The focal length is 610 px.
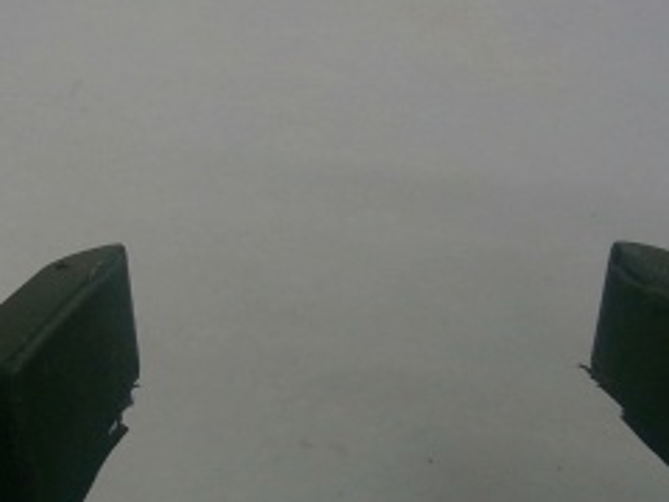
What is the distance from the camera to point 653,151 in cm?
18.1

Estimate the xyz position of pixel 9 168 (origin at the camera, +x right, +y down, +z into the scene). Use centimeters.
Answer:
(-10.0, -2.5, 18.5)

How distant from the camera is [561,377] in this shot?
0.14 meters

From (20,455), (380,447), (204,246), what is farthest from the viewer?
(204,246)

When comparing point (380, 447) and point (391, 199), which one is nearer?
point (380, 447)

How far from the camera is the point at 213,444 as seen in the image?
0.13 metres

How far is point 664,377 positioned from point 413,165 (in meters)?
0.11

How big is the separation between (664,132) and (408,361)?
11.0cm

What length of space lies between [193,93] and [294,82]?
0.03 meters

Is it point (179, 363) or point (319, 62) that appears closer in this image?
point (179, 363)

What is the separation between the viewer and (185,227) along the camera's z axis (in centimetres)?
17.0

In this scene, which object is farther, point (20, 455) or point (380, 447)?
point (380, 447)

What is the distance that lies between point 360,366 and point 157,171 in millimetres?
87

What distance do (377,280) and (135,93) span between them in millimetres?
108

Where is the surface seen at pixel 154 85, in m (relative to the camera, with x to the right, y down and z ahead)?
(-0.060, -0.055, 0.205)

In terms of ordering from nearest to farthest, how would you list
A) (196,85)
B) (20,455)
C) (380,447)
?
(20,455) → (380,447) → (196,85)

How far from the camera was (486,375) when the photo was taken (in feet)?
0.47

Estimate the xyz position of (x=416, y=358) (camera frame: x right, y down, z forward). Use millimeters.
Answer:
(20, 26, 145)

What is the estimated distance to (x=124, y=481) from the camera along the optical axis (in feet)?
0.43

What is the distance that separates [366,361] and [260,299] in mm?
32

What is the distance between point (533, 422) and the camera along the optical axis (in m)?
0.14

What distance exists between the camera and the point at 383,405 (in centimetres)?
13.9

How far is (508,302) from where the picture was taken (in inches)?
6.04
